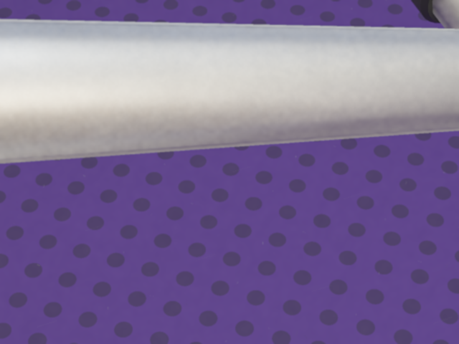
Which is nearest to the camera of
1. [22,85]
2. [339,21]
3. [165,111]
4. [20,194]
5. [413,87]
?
[22,85]

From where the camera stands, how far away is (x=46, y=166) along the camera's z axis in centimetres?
181.4

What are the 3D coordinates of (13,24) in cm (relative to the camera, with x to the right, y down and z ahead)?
(-7.1, -4.9, 39.8)

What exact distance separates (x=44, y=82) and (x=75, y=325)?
1.277 m

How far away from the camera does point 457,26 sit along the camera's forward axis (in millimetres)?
641

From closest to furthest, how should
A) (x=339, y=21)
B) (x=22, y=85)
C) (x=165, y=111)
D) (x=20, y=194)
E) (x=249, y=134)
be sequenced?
(x=22, y=85), (x=165, y=111), (x=249, y=134), (x=20, y=194), (x=339, y=21)

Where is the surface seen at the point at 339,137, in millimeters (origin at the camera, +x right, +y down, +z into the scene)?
(47, -15, 514)

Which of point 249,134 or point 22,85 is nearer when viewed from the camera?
point 22,85

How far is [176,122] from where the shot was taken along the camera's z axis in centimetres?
43.3

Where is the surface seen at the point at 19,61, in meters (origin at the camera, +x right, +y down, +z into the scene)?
(-0.067, -0.035, 0.386)

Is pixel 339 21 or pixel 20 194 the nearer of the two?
pixel 20 194

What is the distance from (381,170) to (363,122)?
1.310 meters

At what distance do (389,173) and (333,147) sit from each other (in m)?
0.096

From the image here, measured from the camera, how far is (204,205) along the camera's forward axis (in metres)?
1.766

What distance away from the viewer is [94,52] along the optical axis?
407 mm

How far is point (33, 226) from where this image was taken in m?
1.743

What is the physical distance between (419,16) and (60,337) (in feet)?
2.702

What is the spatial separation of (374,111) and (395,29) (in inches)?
2.04

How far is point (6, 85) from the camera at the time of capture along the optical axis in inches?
14.99

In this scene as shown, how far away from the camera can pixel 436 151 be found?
5.997 ft

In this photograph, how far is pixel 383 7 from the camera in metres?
2.028

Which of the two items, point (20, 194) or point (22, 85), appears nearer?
point (22, 85)

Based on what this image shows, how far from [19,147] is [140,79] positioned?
0.163ft
